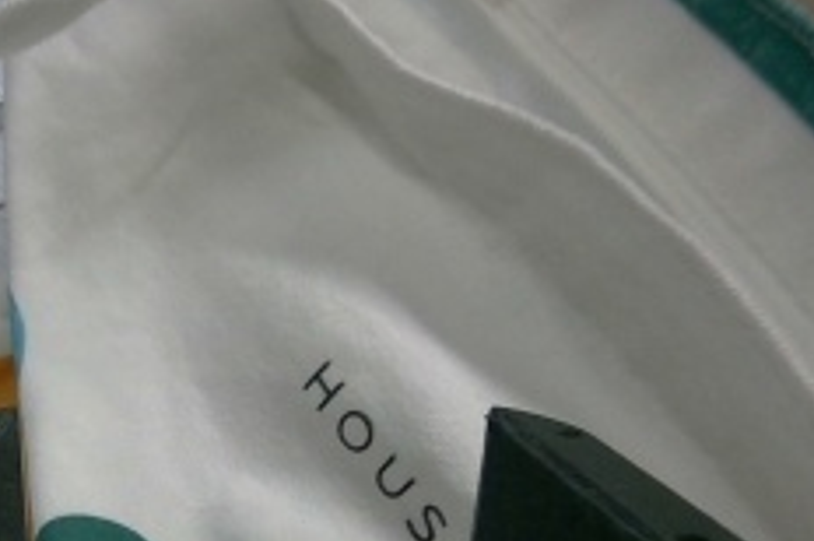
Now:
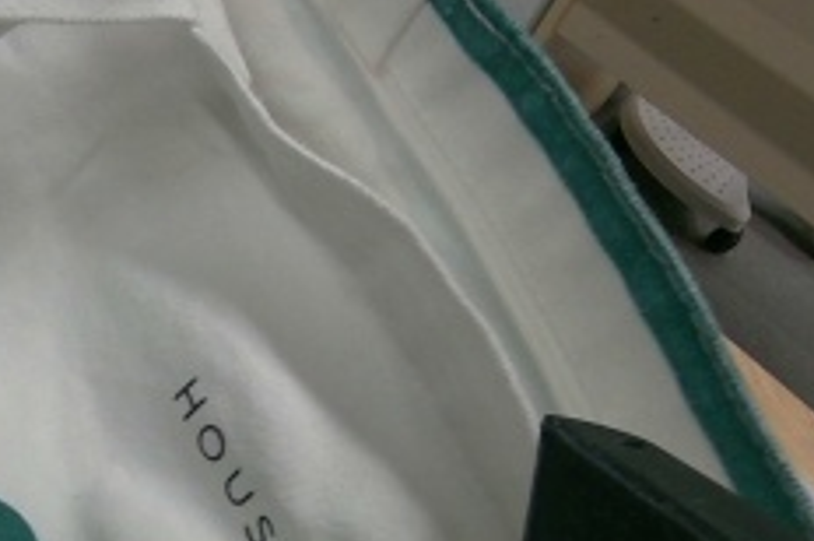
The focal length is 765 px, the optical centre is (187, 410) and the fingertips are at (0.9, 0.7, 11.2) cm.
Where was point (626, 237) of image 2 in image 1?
out of view
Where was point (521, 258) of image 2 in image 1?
[703, 175]
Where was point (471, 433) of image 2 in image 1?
[675, 378]
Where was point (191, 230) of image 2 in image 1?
[300, 205]
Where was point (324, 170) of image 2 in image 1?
[467, 100]
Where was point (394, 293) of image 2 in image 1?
[558, 232]
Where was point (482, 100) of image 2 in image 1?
[638, 3]
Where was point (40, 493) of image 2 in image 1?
[161, 512]
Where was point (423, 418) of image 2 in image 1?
[604, 372]
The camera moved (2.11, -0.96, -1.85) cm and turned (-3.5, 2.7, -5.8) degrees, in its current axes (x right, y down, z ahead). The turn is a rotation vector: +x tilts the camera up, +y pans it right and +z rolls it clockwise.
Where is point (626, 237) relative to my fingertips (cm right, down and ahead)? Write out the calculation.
In image 1: out of view, so can't triangulate
Depth: about 13.4 cm
Right of the camera = (x - centre x) * depth / focal length = (626 - 187) * 13.4 / 765 = 7.7 cm
Down from the camera = (y - centre y) * depth / focal length = (237 - 410) * 13.4 / 765 = -3.0 cm
Offset = (right, down, depth) - fingertips = (7.7, -3.0, 13.4) - (0.9, 0.7, 11.2) = (6.8, -3.7, 2.2) cm
Between the fingers? no
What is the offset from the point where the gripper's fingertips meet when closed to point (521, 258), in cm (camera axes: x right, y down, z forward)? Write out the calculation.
In image 1: (703, 175)
Lens distortion: small
Corrected for the turn = (703, 175) rotated by (3.5, -2.7, 5.8) degrees = (684, 182)
Disparity in x = 684 - 521 = 163 px
Pixels from centre = 684 - 187 = 497 px
Depth = (focal length * move right - pixels from centre * move ahead) / disparity = (765 * 2.11 - 497 * (-1.85)) / 163 = (1614.15 - (-919.45)) / 163 = 2533.6 / 163 = 15.5 cm
Right of the camera = (x - centre x) * depth / focal length = (521 - 187) * 15.5 / 765 = 6.8 cm
Down from the camera = (y - centre y) * depth / focal length = (258 - 410) * 15.5 / 765 = -3.1 cm
Offset = (right, down, depth) - fingertips = (6.8, -3.1, 15.5) - (0.9, 0.7, 11.2) = (5.9, -3.8, 4.3) cm
Between the fingers? no
